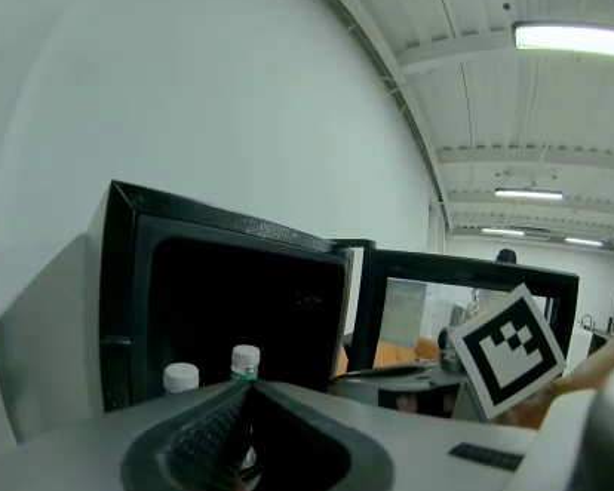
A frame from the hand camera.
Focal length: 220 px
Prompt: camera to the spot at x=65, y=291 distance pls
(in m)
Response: I'd say 0.267 meters.

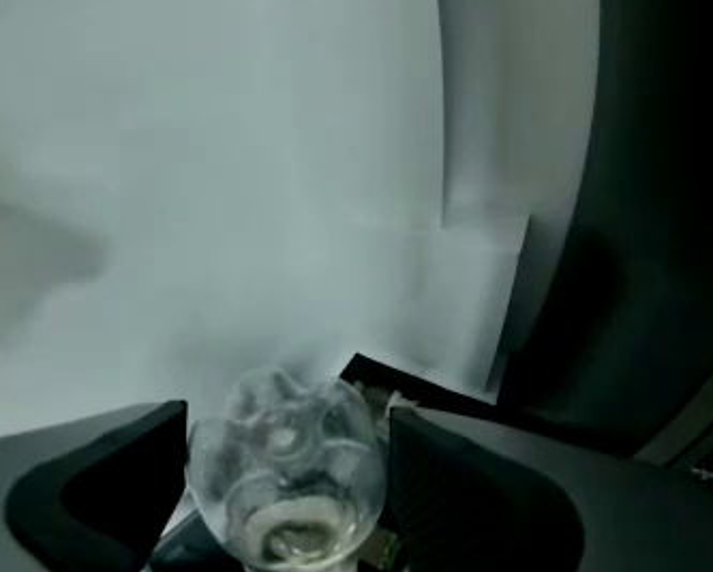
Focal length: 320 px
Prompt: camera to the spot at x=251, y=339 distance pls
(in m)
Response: I'd say 0.376 meters.

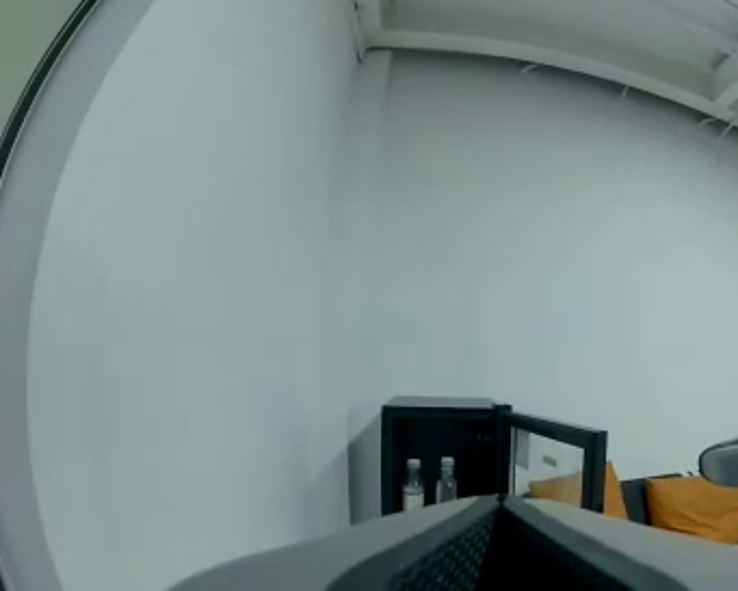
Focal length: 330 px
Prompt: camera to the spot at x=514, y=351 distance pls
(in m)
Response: I'd say 1.213 meters.

